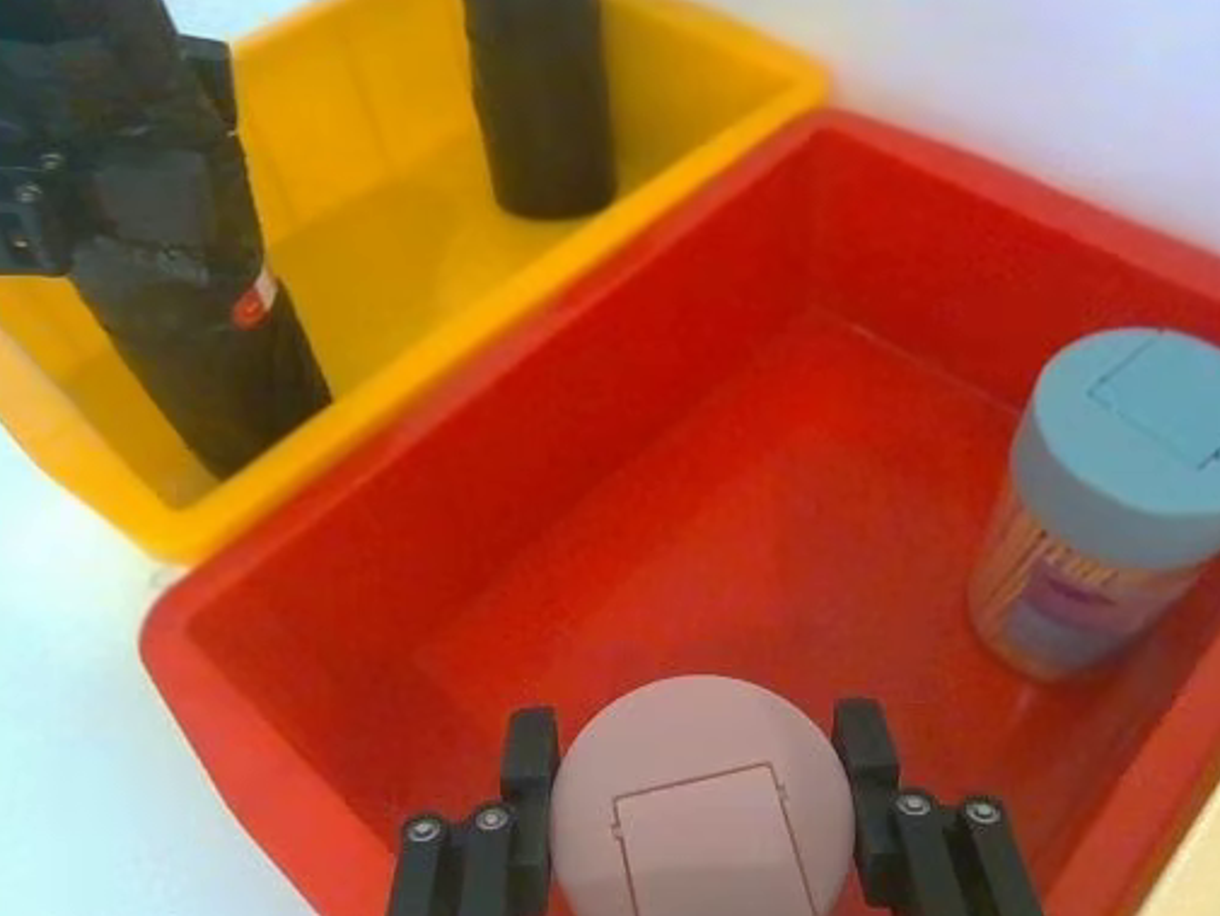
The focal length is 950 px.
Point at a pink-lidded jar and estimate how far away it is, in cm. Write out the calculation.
Position in the image: (692, 851)
Opposite edges: (552, 816), (848, 799)
Size in pixels = √((848 - 552)² + (816 - 799)²) = 296 px
Real size ≈ 4.6 cm
Distance from the camera = focal length · real size / size in pixels = 950 · 4.6 / 296 = 14.8 cm
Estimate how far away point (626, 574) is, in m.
0.27
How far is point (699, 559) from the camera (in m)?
0.28
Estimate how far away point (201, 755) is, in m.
0.18
